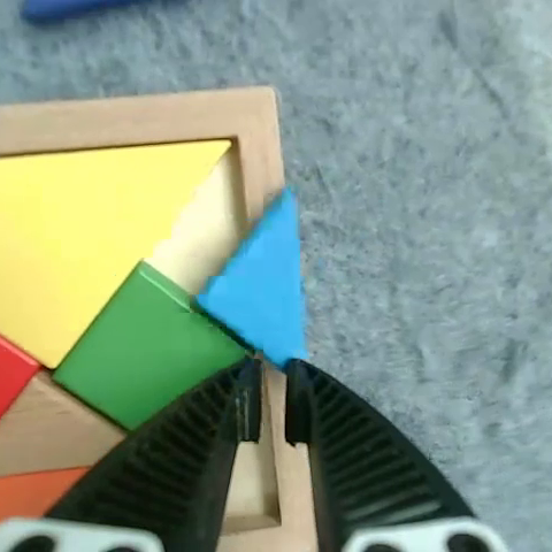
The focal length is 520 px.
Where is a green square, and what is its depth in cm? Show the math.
Location: (145, 346)
Edge pixels: (107, 417), (193, 308)
Apparent size = √((193 − 107)² + (417 − 308)²) = 139 px
Physical size ≈ 3.5 cm
Distance = focal length × physical size / apparent size = 520 × 3.5 / 139 = 13.1 cm
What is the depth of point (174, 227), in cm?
12.6
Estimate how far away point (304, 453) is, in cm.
13.9
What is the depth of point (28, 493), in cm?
13.0
